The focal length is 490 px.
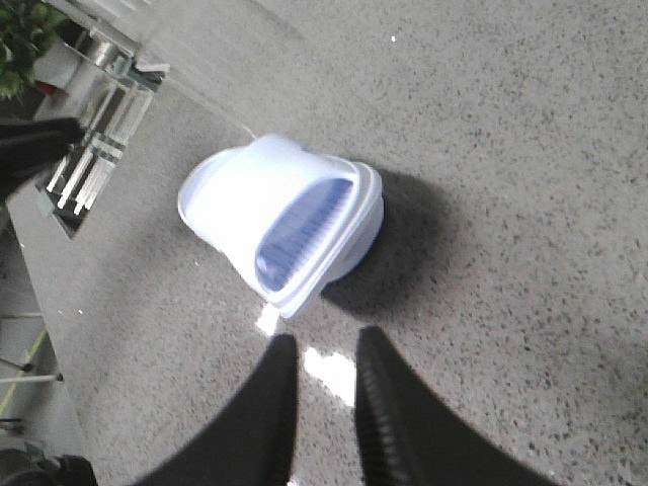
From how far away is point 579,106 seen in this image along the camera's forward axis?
270 mm

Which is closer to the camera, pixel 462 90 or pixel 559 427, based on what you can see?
pixel 559 427

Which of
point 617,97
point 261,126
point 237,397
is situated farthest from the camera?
point 261,126

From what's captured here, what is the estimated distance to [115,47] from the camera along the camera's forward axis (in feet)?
3.594

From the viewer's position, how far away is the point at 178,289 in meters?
0.498

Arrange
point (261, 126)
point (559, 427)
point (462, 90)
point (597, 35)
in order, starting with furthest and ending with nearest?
1. point (261, 126)
2. point (462, 90)
3. point (597, 35)
4. point (559, 427)

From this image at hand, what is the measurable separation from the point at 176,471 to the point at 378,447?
1.38 inches

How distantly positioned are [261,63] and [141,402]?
390 millimetres

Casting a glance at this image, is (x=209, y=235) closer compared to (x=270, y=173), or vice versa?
(x=270, y=173)

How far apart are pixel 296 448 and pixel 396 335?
0.200m

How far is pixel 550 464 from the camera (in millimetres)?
209

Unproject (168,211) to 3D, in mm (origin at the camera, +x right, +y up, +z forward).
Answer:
(-192, 26, 599)

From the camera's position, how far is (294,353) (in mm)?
102

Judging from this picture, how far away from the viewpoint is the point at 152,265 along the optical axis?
0.564 meters

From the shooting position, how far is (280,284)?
0.853 ft

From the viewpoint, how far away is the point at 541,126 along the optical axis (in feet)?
0.927

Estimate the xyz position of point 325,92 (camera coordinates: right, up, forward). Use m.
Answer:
(-0.002, 0.130, 0.460)

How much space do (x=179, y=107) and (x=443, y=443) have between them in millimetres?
736

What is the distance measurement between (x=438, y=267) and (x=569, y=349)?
3.36 inches

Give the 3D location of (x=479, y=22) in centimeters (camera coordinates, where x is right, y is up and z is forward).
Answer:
(10.7, 14.9, 35.4)

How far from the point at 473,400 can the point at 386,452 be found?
0.185 metres

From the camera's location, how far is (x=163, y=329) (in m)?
0.485
